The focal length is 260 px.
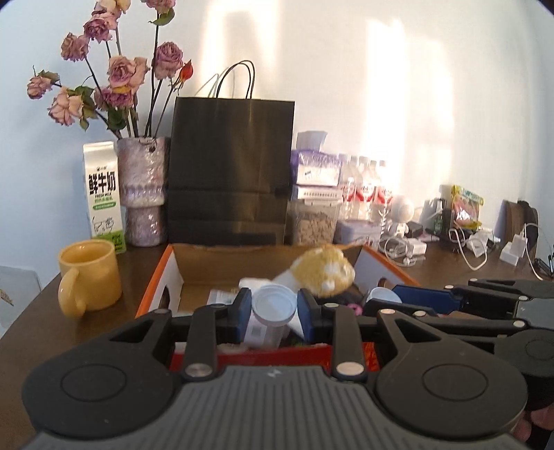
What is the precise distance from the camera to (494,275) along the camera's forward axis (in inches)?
19.29

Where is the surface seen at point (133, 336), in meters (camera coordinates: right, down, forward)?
(-0.050, 0.038, 0.077)

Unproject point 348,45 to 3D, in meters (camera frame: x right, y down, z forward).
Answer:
(0.205, -0.517, 0.564)

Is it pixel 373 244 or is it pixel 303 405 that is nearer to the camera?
pixel 303 405

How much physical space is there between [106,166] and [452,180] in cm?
102.2

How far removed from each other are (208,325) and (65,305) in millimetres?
283

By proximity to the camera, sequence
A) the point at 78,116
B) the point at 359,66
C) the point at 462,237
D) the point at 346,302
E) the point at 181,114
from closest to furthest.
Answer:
1. the point at 346,302
2. the point at 78,116
3. the point at 181,114
4. the point at 359,66
5. the point at 462,237

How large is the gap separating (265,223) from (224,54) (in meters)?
0.437

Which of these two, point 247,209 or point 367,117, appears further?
point 367,117

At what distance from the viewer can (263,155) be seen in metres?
0.519

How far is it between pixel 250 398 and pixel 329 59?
2.417ft

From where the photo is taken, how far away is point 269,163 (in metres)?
0.524

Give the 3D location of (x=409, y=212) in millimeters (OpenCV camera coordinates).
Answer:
(388, -53, 674)

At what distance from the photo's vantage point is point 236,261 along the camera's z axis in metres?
0.399

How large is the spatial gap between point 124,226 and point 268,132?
1.302 feet

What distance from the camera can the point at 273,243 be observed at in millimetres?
572

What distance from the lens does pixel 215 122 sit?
48.7 cm

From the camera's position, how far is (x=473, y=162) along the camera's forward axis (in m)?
0.744

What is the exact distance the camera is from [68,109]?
311 mm

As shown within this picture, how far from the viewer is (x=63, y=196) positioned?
1.799 feet

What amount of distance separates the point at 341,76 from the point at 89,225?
0.708 m

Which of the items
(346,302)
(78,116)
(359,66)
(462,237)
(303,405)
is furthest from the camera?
(462,237)

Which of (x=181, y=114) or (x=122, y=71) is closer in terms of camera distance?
(x=122, y=71)
